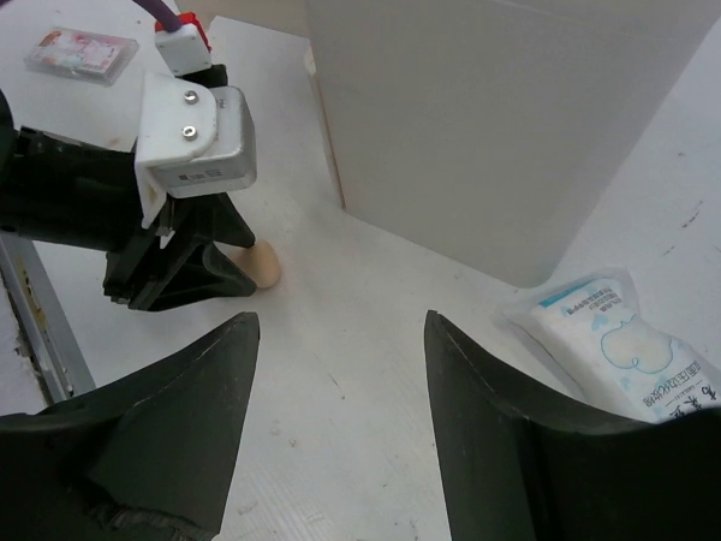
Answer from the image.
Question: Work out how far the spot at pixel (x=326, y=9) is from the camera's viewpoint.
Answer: The camera is 23.4 centimeters from the spot at pixel (x=326, y=9).

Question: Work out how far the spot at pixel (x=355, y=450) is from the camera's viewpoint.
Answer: The camera is 33.3 centimeters from the spot at pixel (x=355, y=450).

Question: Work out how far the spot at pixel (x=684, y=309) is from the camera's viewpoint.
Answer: The camera is 35.5 centimeters from the spot at pixel (x=684, y=309).

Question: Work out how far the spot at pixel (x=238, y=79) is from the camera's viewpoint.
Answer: The camera is 50.5 centimeters from the spot at pixel (x=238, y=79).

